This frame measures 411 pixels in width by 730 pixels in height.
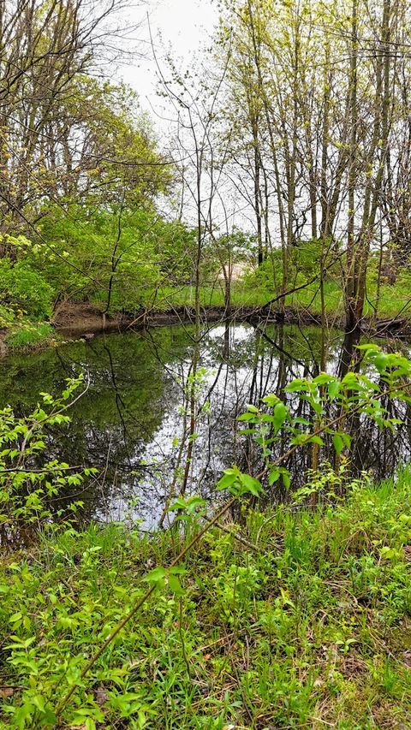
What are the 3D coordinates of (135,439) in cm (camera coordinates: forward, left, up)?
(610, 99, -106)

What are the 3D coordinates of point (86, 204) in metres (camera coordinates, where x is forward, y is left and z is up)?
(13.18, 3.68, 4.95)

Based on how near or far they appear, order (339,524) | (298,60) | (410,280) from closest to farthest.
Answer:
(339,524)
(298,60)
(410,280)

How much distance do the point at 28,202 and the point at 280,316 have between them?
34.1ft

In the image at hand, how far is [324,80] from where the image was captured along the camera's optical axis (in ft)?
19.2

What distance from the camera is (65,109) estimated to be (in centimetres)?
1001

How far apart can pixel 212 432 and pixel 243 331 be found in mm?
10932

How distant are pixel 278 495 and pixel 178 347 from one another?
349 inches

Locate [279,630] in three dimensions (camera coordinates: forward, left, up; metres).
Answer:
(2.21, -0.38, -1.37)

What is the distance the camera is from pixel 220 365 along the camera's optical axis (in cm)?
1074

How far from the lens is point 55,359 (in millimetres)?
11102

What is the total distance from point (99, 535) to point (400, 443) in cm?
437

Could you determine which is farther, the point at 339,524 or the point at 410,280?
the point at 410,280

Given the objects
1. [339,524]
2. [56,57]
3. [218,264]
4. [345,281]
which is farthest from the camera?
[218,264]

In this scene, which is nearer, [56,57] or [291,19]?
[56,57]

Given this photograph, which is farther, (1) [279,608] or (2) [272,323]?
(2) [272,323]

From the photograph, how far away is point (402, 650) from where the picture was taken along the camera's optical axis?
211cm

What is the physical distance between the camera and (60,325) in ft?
49.5

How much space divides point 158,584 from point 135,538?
2077mm

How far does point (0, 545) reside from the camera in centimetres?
350

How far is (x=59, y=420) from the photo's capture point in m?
2.56

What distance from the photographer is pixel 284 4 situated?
19.9ft

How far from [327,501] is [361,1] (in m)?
8.30
